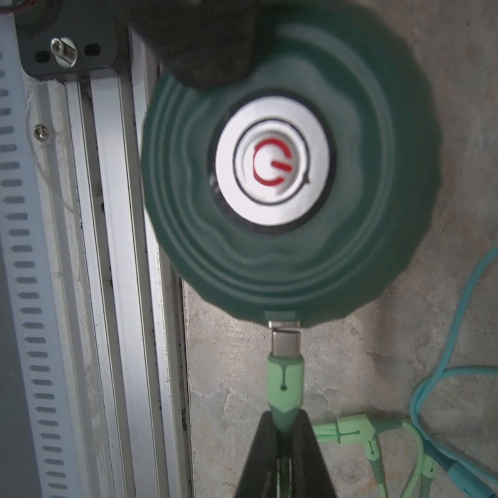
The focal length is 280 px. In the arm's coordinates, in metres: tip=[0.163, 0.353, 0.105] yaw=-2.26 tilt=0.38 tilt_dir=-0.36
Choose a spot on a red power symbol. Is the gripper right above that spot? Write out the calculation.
Red power symbol: pixel (271, 168)
Spot straight below the gripper: (301, 331)
Offset right in the picture: about -0.001 m
Offset up in the picture: about 0.074 m
Picture right, in the arm's axes = (cos(yaw), sin(yaw)) = (cos(-2.26), sin(-2.26)) = (-0.636, -0.772)
Picture up, in the arm's axes = (-sin(yaw), cos(yaw)) = (0.772, -0.636)
Move = offset right * picture right + offset up * picture up = -0.001 * (-0.636, -0.772) + 0.074 * (0.772, -0.636) = (0.058, -0.046) m
Target = tip + move = (0.163, 0.353) + (0.058, -0.046) = (0.221, 0.307) m
Length of the move = sqrt(0.058^2 + (-0.046)^2) = 0.074 m
Lined up (within 0.02 m)? 0.074 >= 0.02, so no
